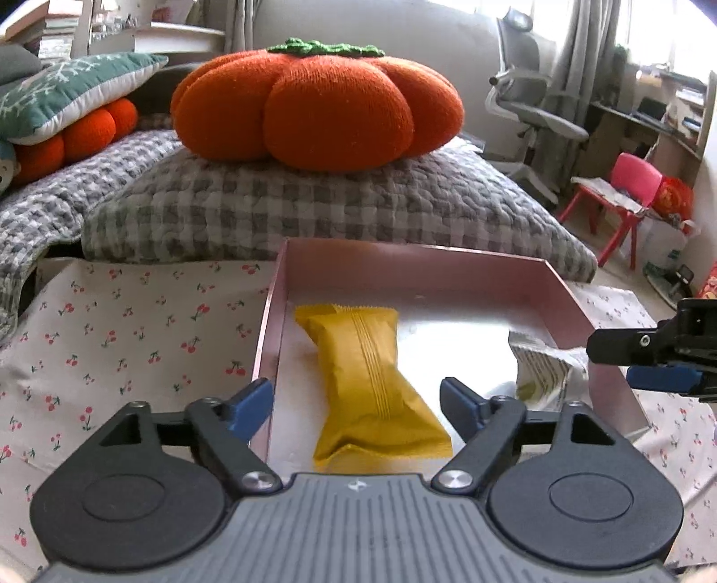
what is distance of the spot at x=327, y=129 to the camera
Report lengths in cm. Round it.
26 cm
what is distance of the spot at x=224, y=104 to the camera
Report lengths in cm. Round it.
25 cm
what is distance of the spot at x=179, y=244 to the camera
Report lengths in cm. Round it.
29 cm
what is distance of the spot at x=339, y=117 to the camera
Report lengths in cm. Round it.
25 cm
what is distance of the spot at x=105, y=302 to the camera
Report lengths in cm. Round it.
25 cm
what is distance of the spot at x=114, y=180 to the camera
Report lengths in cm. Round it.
37 cm
